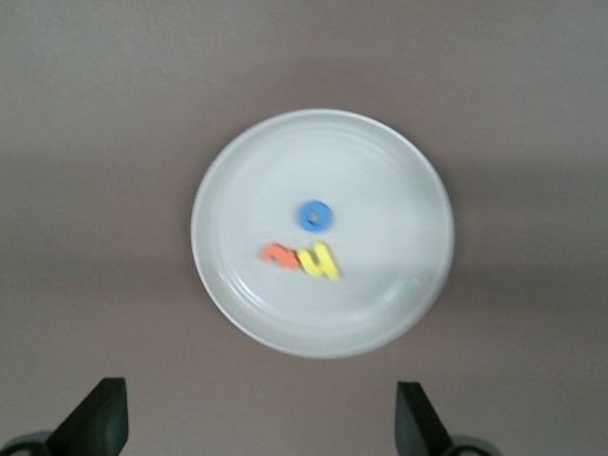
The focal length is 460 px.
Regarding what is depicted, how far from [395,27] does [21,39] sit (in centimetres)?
28.4

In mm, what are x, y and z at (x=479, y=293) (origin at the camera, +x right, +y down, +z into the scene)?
(145, 54, 382)

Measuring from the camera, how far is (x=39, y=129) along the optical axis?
1.197 ft

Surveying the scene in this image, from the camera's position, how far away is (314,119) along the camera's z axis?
1.099 ft

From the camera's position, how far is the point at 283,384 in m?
0.418

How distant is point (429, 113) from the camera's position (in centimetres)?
34.5

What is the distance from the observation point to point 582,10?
31.9cm

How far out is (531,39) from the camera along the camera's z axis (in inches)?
12.84

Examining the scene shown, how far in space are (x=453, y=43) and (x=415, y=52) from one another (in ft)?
0.090

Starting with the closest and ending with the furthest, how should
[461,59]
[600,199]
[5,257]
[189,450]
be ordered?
[461,59], [600,199], [5,257], [189,450]

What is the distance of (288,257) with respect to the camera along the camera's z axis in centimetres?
37.3

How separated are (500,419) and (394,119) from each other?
284 millimetres

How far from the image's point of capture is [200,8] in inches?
13.11

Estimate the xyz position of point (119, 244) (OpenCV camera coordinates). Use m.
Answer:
(-0.159, 0.014, 0.389)

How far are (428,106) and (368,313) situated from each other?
0.563ft

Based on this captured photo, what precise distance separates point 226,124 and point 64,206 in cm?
15.8

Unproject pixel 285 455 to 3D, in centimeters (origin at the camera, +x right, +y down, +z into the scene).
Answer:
(-1.8, 21.8, 43.9)

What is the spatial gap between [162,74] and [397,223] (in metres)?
0.215

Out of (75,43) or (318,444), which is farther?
(318,444)

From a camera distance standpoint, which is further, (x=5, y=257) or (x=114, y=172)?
(x=5, y=257)

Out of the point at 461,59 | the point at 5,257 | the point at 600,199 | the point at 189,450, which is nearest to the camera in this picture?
the point at 461,59

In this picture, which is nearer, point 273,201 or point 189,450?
point 273,201

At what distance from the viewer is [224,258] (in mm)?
376
